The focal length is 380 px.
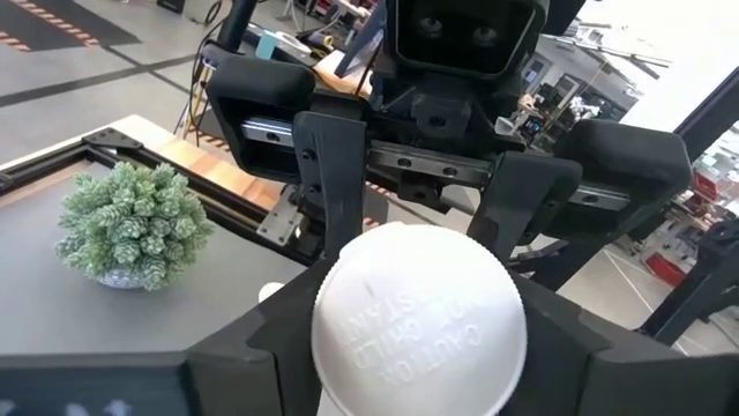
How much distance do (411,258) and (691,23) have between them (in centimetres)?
475.1

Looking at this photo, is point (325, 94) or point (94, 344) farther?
point (94, 344)

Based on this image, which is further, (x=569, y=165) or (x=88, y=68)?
(x=88, y=68)

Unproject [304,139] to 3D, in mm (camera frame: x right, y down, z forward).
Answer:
(-26, -27, 142)

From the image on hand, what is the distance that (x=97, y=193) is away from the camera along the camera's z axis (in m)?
0.37

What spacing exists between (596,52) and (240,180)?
15.778ft

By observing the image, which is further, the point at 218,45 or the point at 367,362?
the point at 218,45

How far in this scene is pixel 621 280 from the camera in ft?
13.29

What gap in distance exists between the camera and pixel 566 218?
0.17 m

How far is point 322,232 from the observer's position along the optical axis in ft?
2.05

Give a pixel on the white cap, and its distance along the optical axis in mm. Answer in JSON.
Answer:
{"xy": [418, 318], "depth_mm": 72}

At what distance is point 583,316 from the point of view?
7.1 centimetres

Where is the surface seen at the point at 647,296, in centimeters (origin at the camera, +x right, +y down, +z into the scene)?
(296.6, 91.8, 399.9)

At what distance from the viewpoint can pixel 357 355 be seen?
7.2 cm

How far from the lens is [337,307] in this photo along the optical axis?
7.5cm

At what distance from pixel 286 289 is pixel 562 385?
0.192 feet

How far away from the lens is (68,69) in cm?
216.1

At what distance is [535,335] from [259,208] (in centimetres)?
62.9
